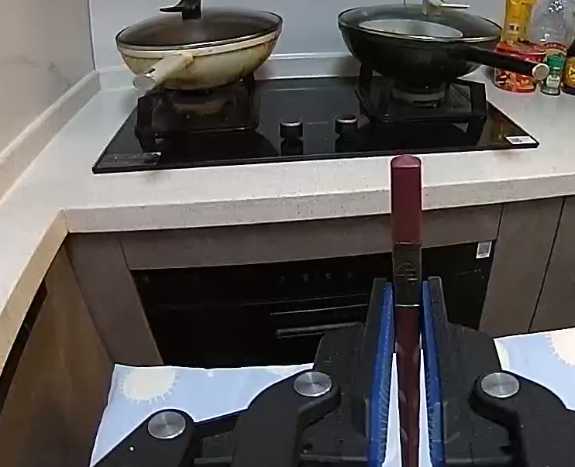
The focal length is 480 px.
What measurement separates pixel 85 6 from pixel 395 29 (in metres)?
0.756

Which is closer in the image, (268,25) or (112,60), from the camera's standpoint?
(268,25)

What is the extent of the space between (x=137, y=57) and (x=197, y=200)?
0.966 ft

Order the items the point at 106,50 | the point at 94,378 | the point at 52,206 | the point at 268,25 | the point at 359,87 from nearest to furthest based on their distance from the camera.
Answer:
the point at 52,206 → the point at 94,378 → the point at 268,25 → the point at 359,87 → the point at 106,50

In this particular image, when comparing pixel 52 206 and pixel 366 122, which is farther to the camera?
pixel 366 122

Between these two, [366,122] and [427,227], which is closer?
[427,227]

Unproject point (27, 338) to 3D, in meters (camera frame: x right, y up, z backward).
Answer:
(-0.330, -0.137, -0.523)

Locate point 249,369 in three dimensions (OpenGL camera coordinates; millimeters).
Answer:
(-42, -135, -465)

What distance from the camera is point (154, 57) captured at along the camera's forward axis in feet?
2.384

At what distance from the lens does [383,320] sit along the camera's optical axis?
0.350 ft

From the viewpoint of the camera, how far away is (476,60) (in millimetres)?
678

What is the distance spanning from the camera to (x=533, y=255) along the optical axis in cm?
75.4

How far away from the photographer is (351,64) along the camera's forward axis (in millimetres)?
1097

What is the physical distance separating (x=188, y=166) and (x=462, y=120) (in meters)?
0.496

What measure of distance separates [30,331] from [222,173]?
0.361 m

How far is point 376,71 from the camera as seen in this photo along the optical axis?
85.8 cm

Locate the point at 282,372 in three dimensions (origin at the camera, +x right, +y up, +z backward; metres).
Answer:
(-0.010, -0.137, -0.460)

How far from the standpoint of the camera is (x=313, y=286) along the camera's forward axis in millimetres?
756

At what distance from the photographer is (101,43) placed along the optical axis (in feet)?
3.516

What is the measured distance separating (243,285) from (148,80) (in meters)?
0.351

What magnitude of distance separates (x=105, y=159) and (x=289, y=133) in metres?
0.315

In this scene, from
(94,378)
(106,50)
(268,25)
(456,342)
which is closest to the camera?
(456,342)

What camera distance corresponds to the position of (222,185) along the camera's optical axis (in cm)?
67.8
